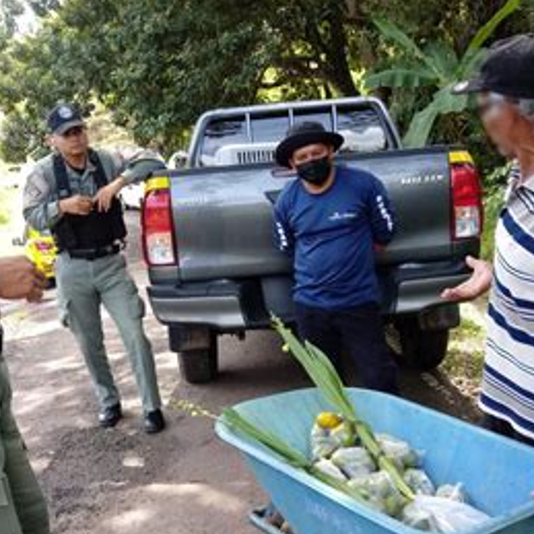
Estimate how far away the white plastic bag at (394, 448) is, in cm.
223.0
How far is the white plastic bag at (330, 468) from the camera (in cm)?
211.0
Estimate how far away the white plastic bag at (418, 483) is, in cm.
213.3
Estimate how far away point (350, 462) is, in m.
2.15
